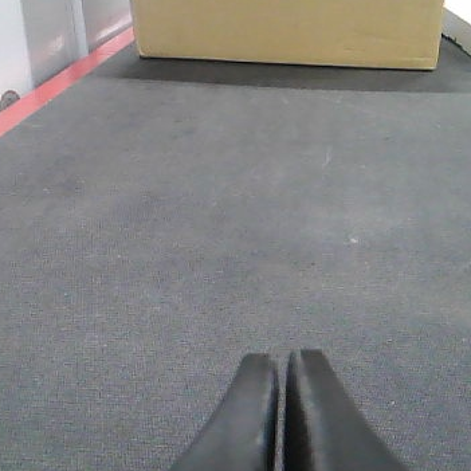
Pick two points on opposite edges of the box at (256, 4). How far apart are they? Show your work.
Physical span ~ 45.0 cm
Edge pixels: (132, 4), (443, 4)
Apparent span = 443 - 132 = 311 px
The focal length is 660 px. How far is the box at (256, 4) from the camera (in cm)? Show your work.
Depth = focal length * physical span / apparent span = 660 * 45.0 / 311 = 95.5 cm
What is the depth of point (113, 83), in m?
0.91
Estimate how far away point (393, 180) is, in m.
0.62
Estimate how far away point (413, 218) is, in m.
0.55
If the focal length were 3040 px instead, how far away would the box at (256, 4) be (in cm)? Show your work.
Depth = focal length * physical span / apparent span = 3040 * 45.0 / 311 = 439.9 cm
